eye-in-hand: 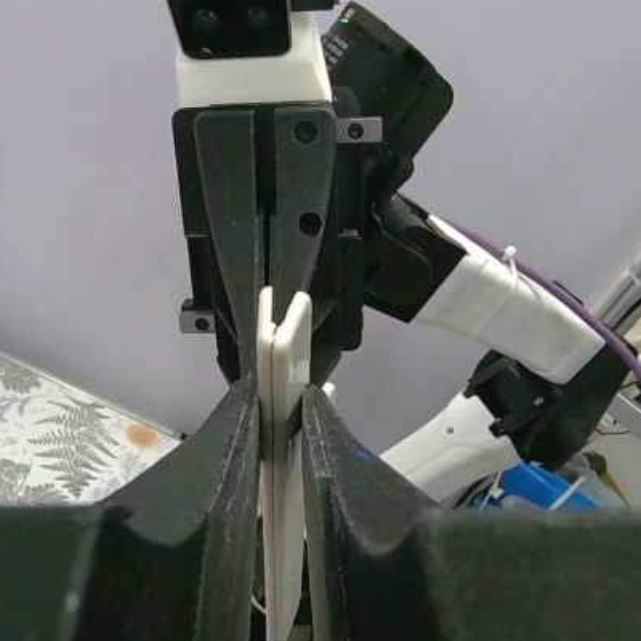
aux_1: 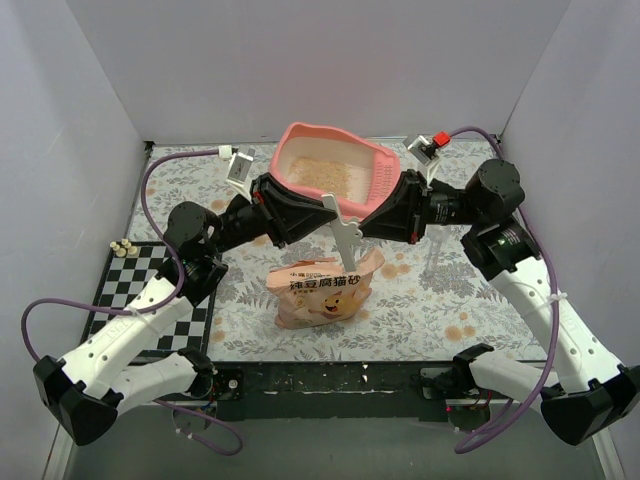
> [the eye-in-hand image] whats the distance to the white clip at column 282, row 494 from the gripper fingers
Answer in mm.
22 mm
